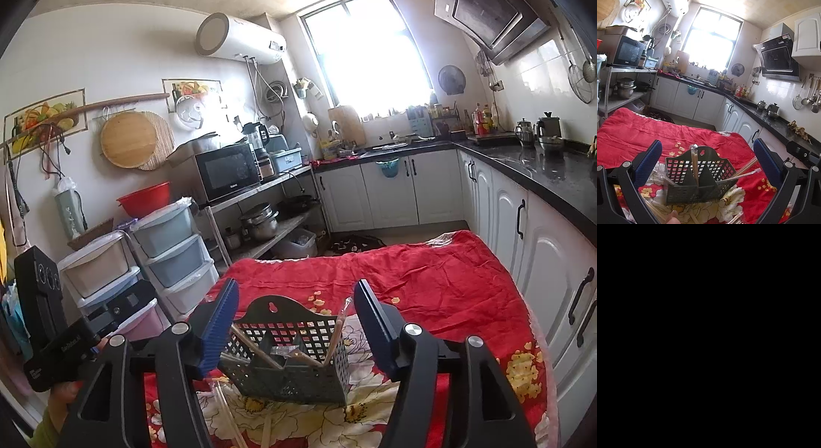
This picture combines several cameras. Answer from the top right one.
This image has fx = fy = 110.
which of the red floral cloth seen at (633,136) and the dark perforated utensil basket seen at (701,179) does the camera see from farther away The red floral cloth
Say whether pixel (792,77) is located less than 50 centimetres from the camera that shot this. No
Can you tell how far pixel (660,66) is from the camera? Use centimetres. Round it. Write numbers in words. One hundred ninety-eight centimetres
